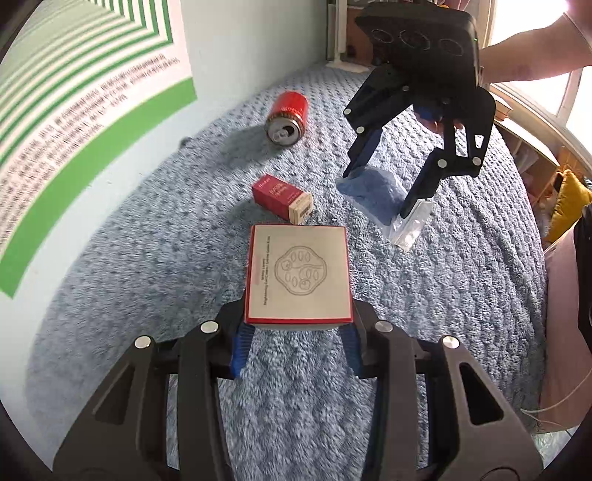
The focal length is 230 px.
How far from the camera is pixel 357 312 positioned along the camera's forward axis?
80mm

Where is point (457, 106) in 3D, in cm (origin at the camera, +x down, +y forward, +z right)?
(-9.2, 11.7, 11.7)

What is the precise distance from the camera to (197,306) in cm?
20.3

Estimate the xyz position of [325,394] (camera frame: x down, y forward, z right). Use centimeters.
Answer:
(13.6, 15.4, 2.3)

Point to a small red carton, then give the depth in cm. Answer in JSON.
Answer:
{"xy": [282, 197], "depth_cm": 24.8}

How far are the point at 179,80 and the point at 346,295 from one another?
17.56 inches

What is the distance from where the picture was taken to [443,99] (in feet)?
0.407

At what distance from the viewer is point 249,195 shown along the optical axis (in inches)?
11.48

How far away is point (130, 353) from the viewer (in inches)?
1.97

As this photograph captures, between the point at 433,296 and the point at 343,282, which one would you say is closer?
the point at 343,282

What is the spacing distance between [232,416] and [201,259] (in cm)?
16.6

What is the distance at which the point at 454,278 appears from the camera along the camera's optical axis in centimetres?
21.1

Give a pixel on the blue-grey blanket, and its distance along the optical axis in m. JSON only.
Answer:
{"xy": [147, 281], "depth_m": 0.217}

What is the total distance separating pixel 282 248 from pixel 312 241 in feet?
0.035

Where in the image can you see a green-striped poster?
[92, 122]

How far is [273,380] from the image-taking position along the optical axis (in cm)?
16.3

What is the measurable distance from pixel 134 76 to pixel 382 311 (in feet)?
1.523

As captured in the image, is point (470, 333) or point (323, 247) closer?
point (323, 247)

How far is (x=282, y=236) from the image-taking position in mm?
83

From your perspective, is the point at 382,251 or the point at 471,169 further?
the point at 382,251

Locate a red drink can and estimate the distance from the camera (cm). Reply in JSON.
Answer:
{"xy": [286, 118], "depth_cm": 30.6}
